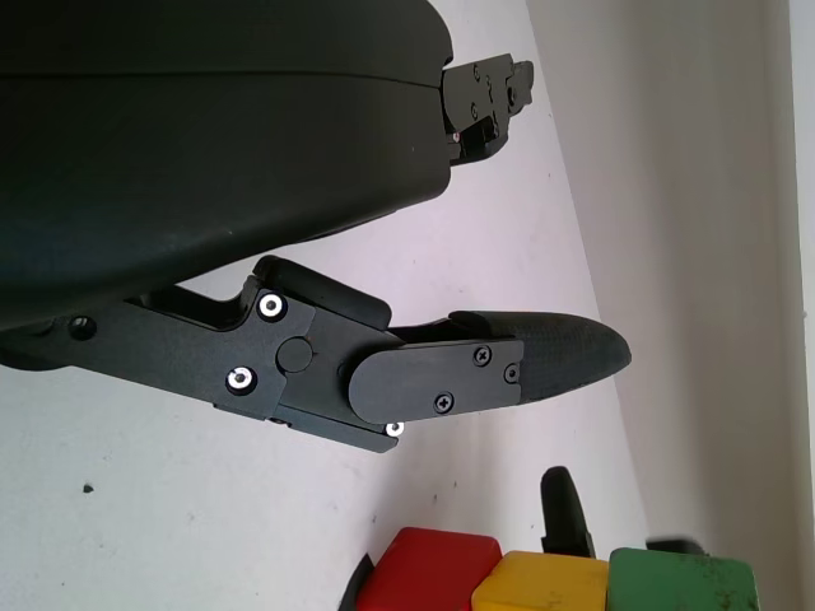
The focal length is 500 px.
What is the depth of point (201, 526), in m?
0.14
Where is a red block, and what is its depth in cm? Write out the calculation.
Position in the image: (431, 569)
Endpoints: (375, 569), (492, 569)
Span in the image = 492 - 375 = 117 px
True span ≈ 4.8 cm
Depth = focal length × true span / span in the image = 500 × 4.8 / 117 = 20.5 cm
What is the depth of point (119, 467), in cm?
12.7
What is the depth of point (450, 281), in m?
0.28
